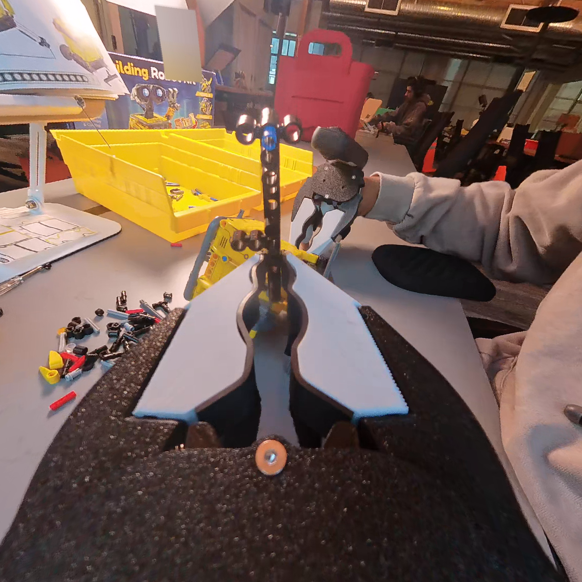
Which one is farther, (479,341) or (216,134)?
(216,134)

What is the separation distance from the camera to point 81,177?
450 millimetres

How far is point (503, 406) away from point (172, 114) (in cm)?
78.5

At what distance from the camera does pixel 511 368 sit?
12.24 inches

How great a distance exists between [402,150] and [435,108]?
439.3 cm

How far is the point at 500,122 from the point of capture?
102.4 centimetres

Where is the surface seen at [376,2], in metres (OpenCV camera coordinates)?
(1.518, -5.218, 4.891)

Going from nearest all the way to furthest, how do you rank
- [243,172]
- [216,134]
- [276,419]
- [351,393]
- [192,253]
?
[351,393] → [276,419] → [192,253] → [243,172] → [216,134]

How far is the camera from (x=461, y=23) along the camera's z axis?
4.834m

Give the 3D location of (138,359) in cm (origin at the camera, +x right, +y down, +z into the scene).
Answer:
(-4.3, 1.9, 7.5)

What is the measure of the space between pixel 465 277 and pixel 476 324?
0.272ft

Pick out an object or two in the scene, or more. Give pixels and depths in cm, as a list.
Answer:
- stand (36, 161): 34.8 cm
- screwdriver (5, 288): 27.0 cm
- long black holed beam (270, 183): 11.4 cm
- paper sheet (15, 236): 32.4 cm

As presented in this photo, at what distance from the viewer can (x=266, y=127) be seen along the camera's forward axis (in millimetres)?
102

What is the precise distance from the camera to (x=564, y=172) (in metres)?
0.366

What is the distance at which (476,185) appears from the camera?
432mm

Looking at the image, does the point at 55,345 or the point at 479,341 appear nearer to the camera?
the point at 55,345

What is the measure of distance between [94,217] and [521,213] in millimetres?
625

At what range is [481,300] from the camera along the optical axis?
0.427m
